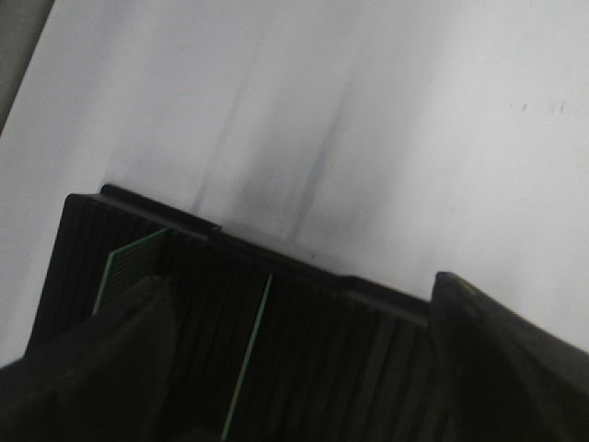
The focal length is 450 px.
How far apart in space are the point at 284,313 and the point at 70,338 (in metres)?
0.148

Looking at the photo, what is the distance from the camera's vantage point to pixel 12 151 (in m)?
0.342

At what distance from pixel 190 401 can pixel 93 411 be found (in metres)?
0.171

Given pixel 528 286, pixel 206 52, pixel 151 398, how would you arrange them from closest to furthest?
1. pixel 151 398
2. pixel 528 286
3. pixel 206 52

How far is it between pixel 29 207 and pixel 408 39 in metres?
0.282

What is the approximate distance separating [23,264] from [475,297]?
0.323 metres

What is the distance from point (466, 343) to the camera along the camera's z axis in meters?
0.090

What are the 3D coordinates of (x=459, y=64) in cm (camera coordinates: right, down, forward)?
(9.0, -7.4, 24.9)

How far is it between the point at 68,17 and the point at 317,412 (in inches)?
13.00

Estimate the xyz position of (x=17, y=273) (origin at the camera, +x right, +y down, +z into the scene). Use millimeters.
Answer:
(-197, 52, 322)

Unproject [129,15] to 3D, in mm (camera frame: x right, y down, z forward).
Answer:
(-120, -134, 329)

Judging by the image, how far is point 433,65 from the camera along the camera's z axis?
0.253 meters

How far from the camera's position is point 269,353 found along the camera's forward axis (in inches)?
8.72

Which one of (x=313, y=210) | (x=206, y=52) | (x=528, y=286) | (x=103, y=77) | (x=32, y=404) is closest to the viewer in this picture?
(x=32, y=404)

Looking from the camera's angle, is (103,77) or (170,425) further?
(103,77)

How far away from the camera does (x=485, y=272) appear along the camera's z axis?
0.228m

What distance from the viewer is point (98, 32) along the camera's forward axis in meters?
0.336

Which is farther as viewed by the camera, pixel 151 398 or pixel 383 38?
pixel 383 38

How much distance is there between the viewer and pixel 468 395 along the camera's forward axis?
0.289 feet

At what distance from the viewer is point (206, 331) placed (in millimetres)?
234

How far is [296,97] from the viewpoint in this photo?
10.89 inches

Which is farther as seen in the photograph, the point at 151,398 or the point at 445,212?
the point at 445,212

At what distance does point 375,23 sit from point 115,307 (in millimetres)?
233
